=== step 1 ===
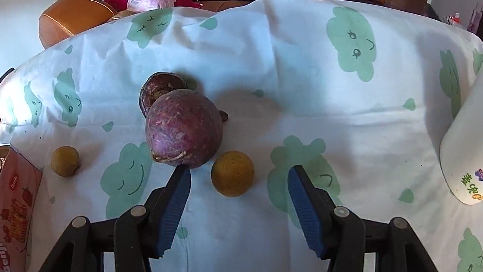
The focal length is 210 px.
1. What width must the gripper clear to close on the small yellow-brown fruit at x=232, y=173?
about 2.5 centimetres
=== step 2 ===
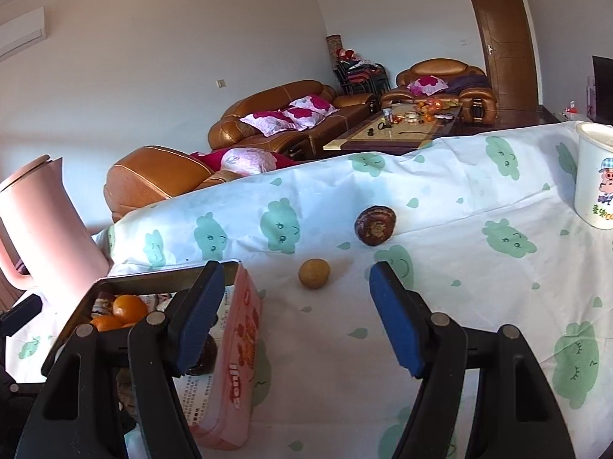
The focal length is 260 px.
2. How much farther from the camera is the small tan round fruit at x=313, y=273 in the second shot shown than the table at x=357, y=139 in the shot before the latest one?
8.2 centimetres
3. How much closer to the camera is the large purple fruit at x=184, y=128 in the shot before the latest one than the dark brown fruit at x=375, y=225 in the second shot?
13.9 centimetres
